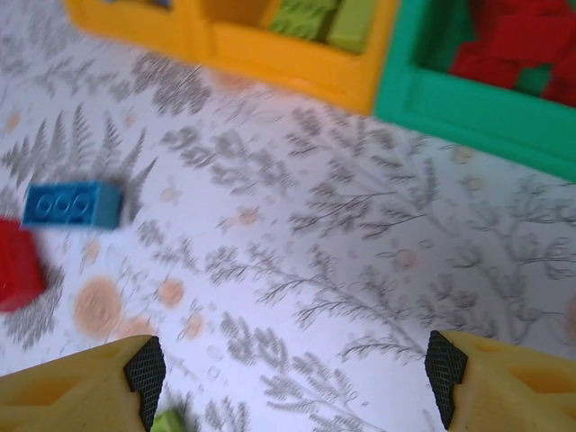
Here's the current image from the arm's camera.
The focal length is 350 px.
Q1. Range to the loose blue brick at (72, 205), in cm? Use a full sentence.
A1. The loose blue brick at (72, 205) lies at roughly 23.6 cm from the camera.

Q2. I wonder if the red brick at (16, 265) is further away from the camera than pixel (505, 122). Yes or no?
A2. yes

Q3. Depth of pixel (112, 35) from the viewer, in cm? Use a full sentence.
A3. The depth of pixel (112, 35) is 24.8 cm.

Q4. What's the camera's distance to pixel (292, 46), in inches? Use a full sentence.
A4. The camera sees pixel (292, 46) at a depth of 7.4 in.

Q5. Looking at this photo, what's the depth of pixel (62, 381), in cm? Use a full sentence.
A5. The camera sees pixel (62, 381) at a depth of 7.0 cm.

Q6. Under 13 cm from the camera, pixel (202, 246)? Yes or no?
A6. no

